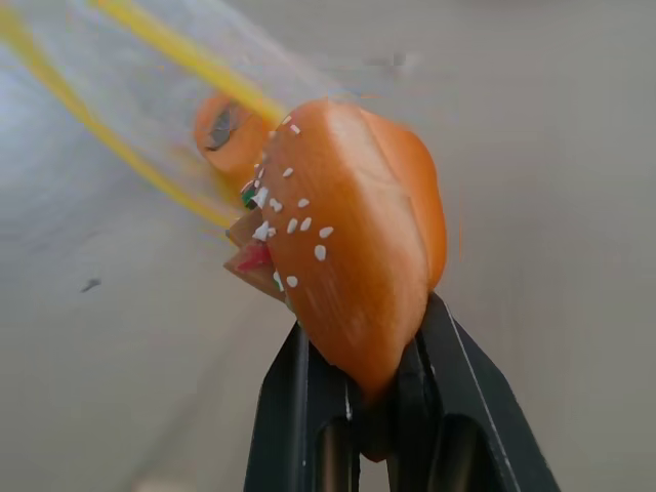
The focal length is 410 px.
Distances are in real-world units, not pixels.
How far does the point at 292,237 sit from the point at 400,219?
1.7 cm

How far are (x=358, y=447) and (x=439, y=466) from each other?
1.3cm

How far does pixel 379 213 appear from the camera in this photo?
6.2 centimetres

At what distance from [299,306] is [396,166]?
3.1 cm

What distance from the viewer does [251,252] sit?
0.07m

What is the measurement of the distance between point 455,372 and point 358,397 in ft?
0.05

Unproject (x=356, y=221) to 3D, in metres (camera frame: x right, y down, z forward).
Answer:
(0.005, -0.004, 0.061)

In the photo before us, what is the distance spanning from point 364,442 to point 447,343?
2.1 cm

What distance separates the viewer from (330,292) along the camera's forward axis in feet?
0.20

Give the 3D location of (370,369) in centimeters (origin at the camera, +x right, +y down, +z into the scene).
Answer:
(0.7, 1.8, 6.0)

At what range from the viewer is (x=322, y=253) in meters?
0.06

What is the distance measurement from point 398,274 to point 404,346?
1.2 cm

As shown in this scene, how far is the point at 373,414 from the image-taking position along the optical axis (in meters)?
0.06

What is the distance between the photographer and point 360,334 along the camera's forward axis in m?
0.06

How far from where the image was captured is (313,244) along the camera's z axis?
0.204 ft

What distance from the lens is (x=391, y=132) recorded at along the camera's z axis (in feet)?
0.25

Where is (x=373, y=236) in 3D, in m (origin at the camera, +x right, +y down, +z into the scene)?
(0.008, -0.002, 0.060)

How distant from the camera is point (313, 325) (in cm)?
6.3
